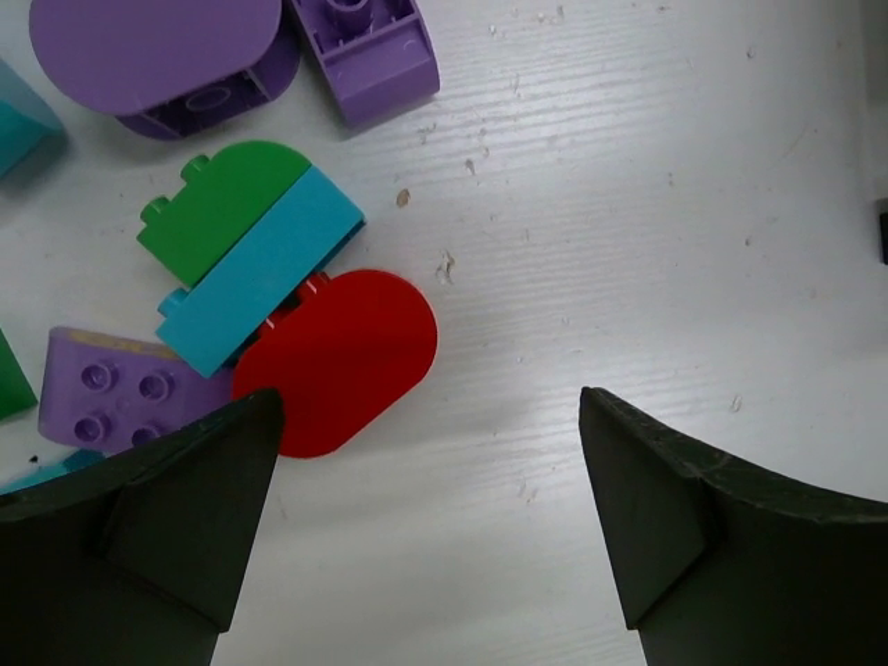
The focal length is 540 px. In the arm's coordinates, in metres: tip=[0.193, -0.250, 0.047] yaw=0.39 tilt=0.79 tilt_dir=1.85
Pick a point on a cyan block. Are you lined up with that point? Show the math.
Cyan block: pixel (312, 221)
Spot straight below the gripper: (418, 376)
Offset right in the image ≈ -0.030 m
Offset up in the image ≈ 0.048 m
Image right, in the arm's axes = (cos(yaw), sin(yaw)) = (cos(0.39), sin(0.39)) = (0.925, 0.380)
Image up, in the arm's axes = (-sin(yaw), cos(yaw)) = (-0.380, 0.925)
Move = offset right × image right + offset up × image up = -0.030 × (0.925, 0.380) + 0.048 × (-0.380, 0.925) = (-0.046, 0.033) m
Target = tip + move = (0.193, -0.250) + (-0.046, 0.033) = (0.147, -0.217) m
Distance to move = √((-0.046)² + 0.033²) = 0.057 m
Lined up (within 0.02 m)? 0.057 ≥ 0.02, so no
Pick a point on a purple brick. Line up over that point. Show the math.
Purple brick: pixel (115, 391)
Spot straight below the gripper: (418, 376)
Offset right in the image ≈ -0.091 m
Offset up in the image ≈ 0.000 m
Image right, in the arm's axes = (cos(yaw), sin(yaw)) = (cos(0.39), sin(0.39)) = (0.925, 0.380)
Image up, in the arm's axes = (-sin(yaw), cos(yaw)) = (-0.380, 0.925)
Move = offset right × image right + offset up × image up = -0.091 × (0.925, 0.380) + 0.000 × (-0.380, 0.925) = (-0.084, -0.035) m
Target = tip + move = (0.193, -0.250) + (-0.084, -0.035) = (0.109, -0.285) m
Distance to move = √((-0.084)² + (-0.035)²) = 0.091 m
Lined up before the move (within 0.02 m)? 0.091 ≥ 0.02, so no
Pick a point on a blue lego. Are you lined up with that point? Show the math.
Blue lego: pixel (29, 121)
Spot straight below the gripper: (418, 376)
Offset right in the image ≈ -0.104 m
Offset up in the image ≈ 0.074 m
Image right, in the arm's axes = (cos(yaw), sin(yaw)) = (cos(0.39), sin(0.39)) = (0.925, 0.380)
Image up, in the arm's axes = (-sin(yaw), cos(yaw)) = (-0.380, 0.925)
Move = offset right × image right + offset up × image up = -0.104 × (0.925, 0.380) + 0.074 × (-0.380, 0.925) = (-0.124, 0.029) m
Target = tip + move = (0.193, -0.250) + (-0.124, 0.029) = (0.069, -0.221) m
Distance to move = √((-0.124)² + 0.029²) = 0.127 m
Lined up (within 0.02 m)? 0.127 ≥ 0.02, so no
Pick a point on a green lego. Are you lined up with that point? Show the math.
Green lego: pixel (232, 188)
Spot straight below the gripper: (418, 376)
Offset right in the image ≈ -0.050 m
Offset up in the image ≈ 0.056 m
Image right, in the arm's axes = (cos(yaw), sin(yaw)) = (cos(0.39), sin(0.39)) = (0.925, 0.380)
Image up, in the arm's axes = (-sin(yaw), cos(yaw)) = (-0.380, 0.925)
Move = offset right × image right + offset up × image up = -0.050 × (0.925, 0.380) + 0.056 × (-0.380, 0.925) = (-0.068, 0.033) m
Target = tip + move = (0.193, -0.250) + (-0.068, 0.033) = (0.125, -0.217) m
Distance to move = √((-0.068)² + 0.033²) = 0.076 m
Lined up (within 0.02 m)? 0.076 ≥ 0.02, so no
